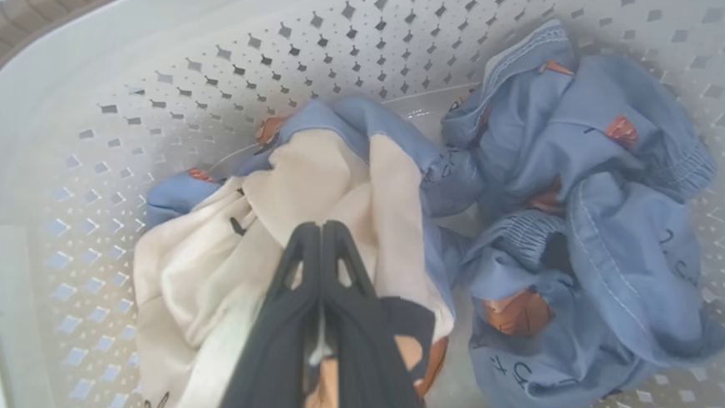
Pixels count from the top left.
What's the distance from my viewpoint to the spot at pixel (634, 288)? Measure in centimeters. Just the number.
15.2
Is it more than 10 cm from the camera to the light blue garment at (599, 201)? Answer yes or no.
Yes
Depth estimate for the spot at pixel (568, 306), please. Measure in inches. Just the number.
6.4
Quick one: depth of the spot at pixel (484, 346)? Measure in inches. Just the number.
7.2
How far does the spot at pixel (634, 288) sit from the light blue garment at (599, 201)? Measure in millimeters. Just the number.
32
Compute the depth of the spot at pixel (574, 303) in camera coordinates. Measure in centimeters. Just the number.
16.1
